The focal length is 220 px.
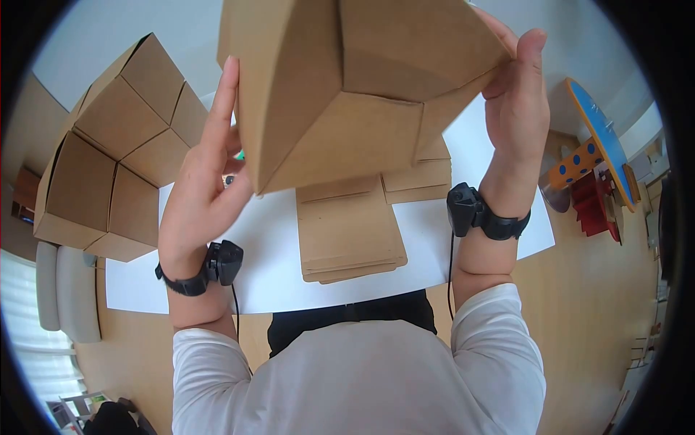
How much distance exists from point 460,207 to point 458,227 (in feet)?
0.127

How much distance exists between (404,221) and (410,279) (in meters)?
0.097

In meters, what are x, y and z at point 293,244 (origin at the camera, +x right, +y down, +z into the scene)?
(-0.068, 0.025, 0.360)

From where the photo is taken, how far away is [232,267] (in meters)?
0.236

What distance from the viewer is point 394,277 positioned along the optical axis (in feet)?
1.128

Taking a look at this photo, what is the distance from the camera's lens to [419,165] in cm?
38.0

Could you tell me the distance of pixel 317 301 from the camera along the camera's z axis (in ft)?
1.111

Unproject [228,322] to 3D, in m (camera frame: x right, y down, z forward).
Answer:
(-0.171, 0.149, 0.305)

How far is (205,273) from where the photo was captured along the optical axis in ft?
0.715

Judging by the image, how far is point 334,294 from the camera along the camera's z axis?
339mm

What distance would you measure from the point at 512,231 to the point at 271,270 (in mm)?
346

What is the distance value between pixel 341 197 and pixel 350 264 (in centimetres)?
11.3

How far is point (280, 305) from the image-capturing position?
0.340m

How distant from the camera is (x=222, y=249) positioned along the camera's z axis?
21.9 centimetres

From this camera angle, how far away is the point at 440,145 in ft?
1.237

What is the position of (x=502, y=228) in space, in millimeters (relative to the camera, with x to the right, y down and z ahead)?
(176, 0, 188)

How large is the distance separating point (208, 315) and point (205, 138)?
251mm
